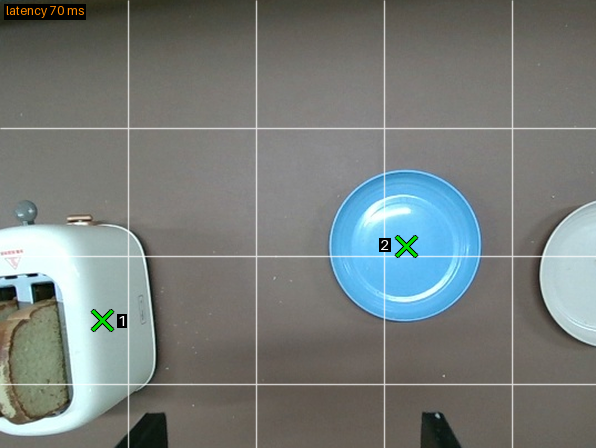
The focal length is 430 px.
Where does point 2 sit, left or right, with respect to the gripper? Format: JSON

{"estimate": "right"}

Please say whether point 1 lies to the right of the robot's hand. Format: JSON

{"estimate": false}

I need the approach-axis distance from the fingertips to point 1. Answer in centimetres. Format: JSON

{"estimate_cm": 29.7}

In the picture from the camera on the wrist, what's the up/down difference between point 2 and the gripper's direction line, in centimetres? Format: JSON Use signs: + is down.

{"down_cm": -4.2}

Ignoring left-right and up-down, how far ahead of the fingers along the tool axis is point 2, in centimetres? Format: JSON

{"estimate_cm": 42.3}

